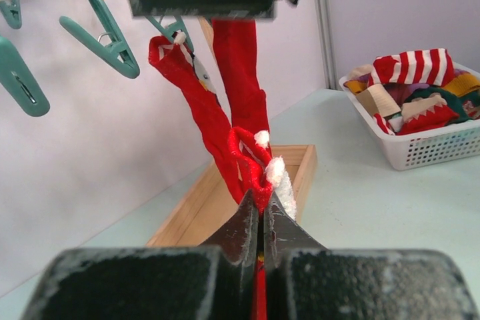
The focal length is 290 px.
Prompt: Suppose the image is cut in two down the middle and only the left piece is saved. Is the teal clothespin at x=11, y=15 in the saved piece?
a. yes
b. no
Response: a

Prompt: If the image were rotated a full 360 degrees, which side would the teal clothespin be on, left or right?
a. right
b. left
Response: b

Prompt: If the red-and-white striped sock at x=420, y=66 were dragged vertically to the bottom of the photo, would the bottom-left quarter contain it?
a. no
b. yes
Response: a

